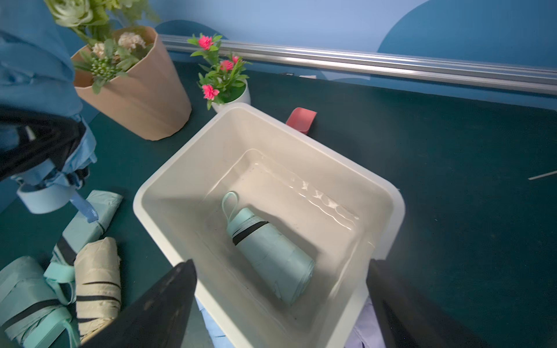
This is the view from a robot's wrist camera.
How far ahead along the tool axis is the mint umbrella seen at (267,250) from the TCP? Use a full sentence. -> In the pointing direction, the distance still to close between the jaws and the mint umbrella seen at (267,250) is 165 mm.
To grab the mint umbrella seen at (267,250), do I steer left or right? Use a full sentence. -> The mint umbrella seen at (267,250) lies to the gripper's left.
